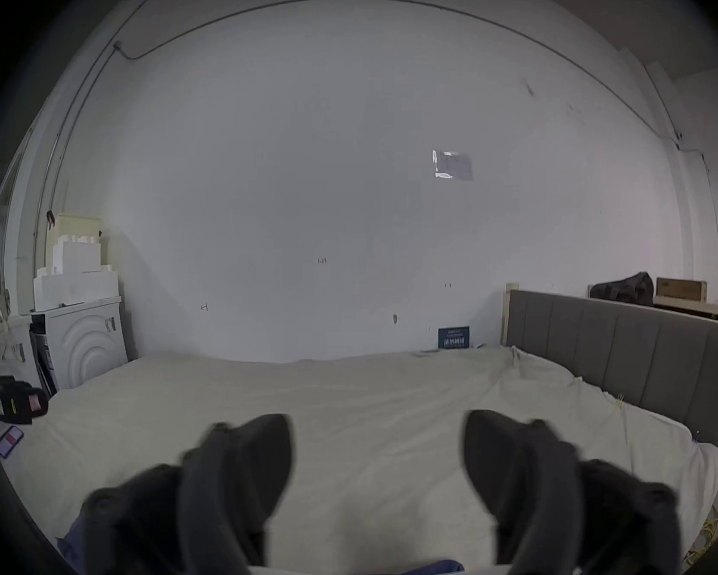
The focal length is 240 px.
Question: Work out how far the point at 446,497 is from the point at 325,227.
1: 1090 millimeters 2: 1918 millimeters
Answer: 1

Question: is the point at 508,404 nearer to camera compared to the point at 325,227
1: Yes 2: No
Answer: 1

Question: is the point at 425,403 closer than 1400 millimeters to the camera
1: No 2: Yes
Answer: 2

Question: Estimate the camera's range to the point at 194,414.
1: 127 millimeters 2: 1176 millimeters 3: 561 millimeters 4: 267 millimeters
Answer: 3

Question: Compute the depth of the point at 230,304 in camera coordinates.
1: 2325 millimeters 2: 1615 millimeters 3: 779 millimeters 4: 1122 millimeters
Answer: 4

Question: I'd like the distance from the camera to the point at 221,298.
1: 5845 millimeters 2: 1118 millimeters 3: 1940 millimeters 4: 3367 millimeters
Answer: 2

